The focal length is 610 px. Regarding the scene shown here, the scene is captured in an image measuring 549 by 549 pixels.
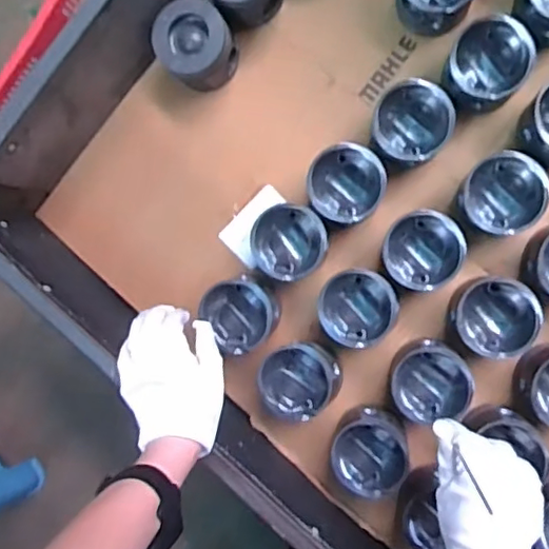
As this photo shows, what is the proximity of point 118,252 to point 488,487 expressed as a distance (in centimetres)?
53.1

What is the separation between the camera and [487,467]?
1.750ft

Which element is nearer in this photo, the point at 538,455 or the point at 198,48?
the point at 538,455

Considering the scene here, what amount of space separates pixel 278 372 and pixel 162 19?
0.421 metres

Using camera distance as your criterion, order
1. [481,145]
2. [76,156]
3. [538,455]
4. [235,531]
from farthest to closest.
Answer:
[235,531] → [76,156] → [481,145] → [538,455]

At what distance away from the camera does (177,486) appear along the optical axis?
53.0cm

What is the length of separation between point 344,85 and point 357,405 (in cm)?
38.2

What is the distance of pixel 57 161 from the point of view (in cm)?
76.5

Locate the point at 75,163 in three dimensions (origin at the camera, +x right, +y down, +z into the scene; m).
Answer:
(-0.260, -0.144, 0.797)

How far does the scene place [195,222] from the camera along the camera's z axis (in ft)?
2.541

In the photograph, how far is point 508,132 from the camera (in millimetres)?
711

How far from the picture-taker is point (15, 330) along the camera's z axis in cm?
130.2

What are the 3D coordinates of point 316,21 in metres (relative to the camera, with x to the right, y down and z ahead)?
(0.051, -0.305, 0.735)

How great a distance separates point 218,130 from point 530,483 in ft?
1.694

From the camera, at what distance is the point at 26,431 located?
4.436ft

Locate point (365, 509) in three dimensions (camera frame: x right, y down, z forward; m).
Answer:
(0.108, 0.280, 0.729)

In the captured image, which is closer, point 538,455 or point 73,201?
point 538,455

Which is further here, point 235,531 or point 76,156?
point 235,531

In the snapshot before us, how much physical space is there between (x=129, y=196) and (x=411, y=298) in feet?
1.260

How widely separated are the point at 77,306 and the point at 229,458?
0.234 m

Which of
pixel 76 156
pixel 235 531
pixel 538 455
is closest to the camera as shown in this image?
pixel 538 455

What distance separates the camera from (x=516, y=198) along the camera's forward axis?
66.8cm

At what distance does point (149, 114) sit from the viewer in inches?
30.41
